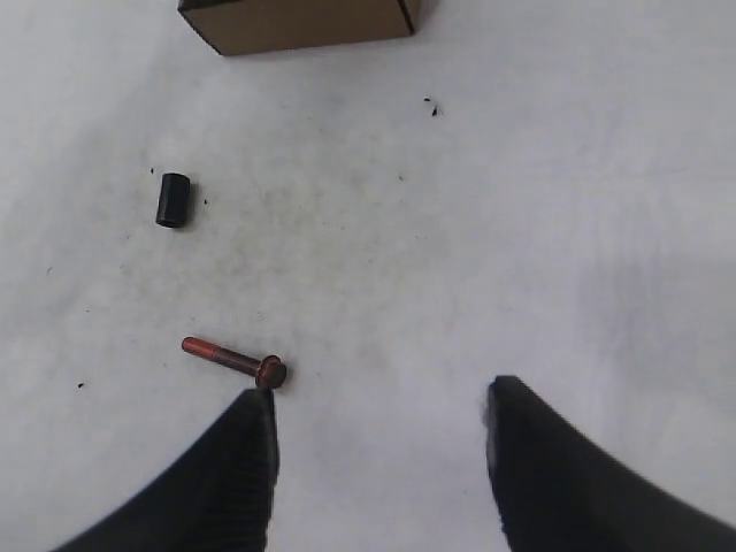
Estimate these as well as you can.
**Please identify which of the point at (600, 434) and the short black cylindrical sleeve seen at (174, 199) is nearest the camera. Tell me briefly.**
Looks like the point at (600, 434).

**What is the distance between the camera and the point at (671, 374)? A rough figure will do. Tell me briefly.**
Close to 272mm.

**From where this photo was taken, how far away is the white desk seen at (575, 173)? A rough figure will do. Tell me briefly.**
The white desk seen at (575, 173) sits about 314mm away.

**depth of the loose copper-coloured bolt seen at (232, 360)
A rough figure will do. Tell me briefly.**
Close to 337mm.

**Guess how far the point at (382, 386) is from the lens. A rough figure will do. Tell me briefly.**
Estimated at 315mm.

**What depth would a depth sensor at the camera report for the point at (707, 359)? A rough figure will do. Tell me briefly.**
The point at (707, 359) sits about 268mm away.

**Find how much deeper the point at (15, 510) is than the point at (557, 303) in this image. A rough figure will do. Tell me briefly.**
73mm farther.

